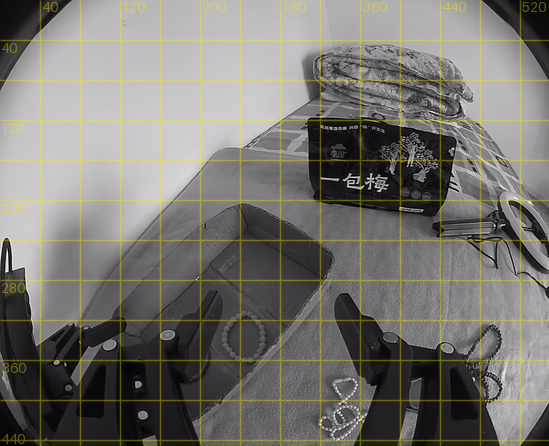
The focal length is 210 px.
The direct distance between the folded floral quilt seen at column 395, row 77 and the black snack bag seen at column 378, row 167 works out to seventy-four centimetres.
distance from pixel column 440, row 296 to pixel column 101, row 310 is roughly fifty-six centimetres
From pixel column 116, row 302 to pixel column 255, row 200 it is thirty-three centimetres.
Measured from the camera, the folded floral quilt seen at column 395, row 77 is fifty-nine centimetres away.
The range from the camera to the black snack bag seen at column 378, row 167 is twenty-eight centimetres.
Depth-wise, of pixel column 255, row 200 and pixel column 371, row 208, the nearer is pixel column 371, row 208.
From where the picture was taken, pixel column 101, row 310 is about twenty-seven centimetres away.
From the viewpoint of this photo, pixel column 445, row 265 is twenty-four centimetres away.
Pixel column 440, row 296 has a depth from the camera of twenty-two centimetres.
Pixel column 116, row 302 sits twenty-eight centimetres from the camera.
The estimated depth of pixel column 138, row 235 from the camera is thirty-nine centimetres.
